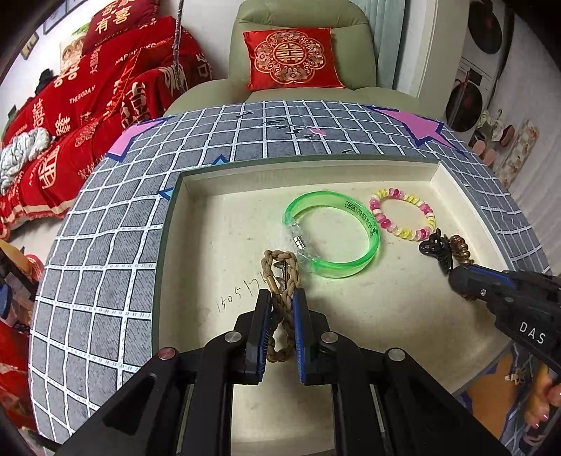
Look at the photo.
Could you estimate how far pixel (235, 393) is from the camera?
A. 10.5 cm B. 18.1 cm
A.
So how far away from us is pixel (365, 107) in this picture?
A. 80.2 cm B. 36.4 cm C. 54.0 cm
B.
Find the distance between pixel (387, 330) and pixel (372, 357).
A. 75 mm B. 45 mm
A.
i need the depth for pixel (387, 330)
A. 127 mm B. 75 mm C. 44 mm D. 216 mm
A.
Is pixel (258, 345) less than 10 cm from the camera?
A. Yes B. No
A.
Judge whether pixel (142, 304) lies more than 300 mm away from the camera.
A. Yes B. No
B.
